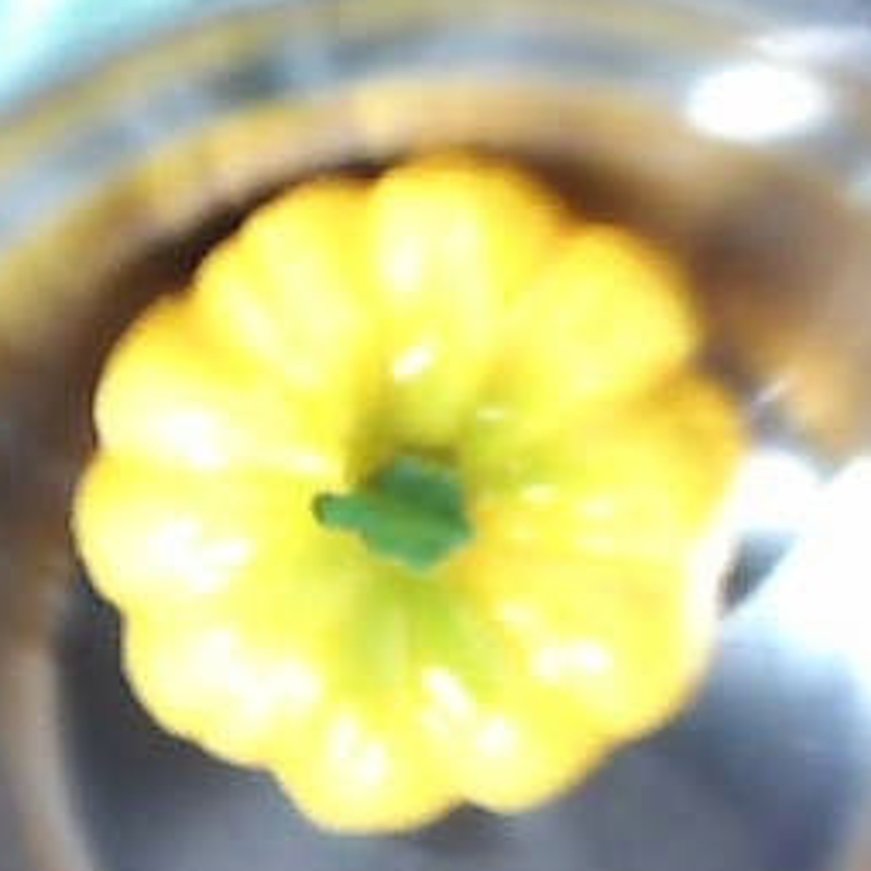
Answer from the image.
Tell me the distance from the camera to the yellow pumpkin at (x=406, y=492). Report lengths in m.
0.167
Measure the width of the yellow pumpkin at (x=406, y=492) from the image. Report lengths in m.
0.072
